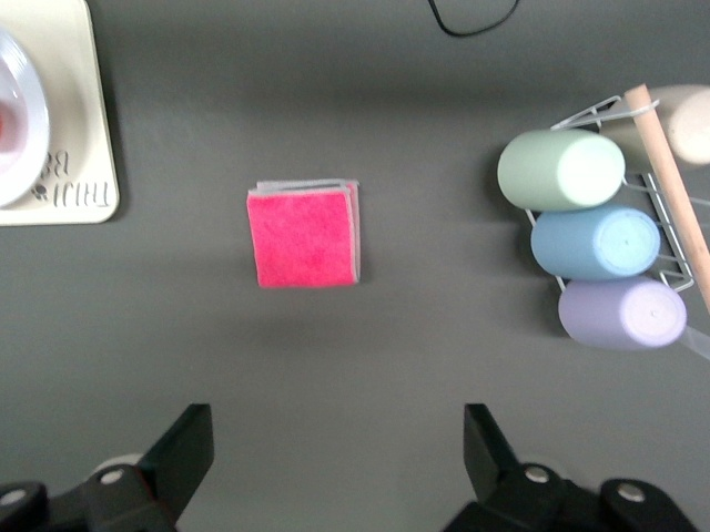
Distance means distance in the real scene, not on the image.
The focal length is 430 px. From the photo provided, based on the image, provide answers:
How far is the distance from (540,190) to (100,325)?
551 millimetres

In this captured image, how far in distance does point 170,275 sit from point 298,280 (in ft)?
0.55

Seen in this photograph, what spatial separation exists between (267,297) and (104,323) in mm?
227

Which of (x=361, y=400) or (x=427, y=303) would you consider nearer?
(x=427, y=303)

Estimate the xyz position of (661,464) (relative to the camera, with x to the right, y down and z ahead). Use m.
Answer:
(0.379, 0.247, 0.532)

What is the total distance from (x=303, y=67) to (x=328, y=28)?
0.05 meters

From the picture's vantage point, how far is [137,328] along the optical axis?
55.7 cm

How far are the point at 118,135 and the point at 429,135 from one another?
364 millimetres

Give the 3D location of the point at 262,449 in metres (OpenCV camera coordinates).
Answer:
(-0.131, 0.247, 0.579)

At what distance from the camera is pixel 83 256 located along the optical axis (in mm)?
542

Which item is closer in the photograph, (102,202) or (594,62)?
(594,62)

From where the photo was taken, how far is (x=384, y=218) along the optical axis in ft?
1.62

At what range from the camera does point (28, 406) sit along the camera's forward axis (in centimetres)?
60.1

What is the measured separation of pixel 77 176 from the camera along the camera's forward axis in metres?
0.52

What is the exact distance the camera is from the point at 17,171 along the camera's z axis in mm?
521

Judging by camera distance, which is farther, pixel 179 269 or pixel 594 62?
pixel 179 269

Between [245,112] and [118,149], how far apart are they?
0.539ft

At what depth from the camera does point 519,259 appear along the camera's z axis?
1.615ft

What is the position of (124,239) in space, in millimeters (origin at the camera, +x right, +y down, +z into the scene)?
(-291, -34, 531)

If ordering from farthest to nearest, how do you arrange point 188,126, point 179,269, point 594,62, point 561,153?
1. point 179,269
2. point 188,126
3. point 594,62
4. point 561,153

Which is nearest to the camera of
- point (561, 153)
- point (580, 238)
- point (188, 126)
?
point (561, 153)

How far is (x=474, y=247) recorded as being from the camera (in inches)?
19.43

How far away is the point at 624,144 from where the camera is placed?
0.38m
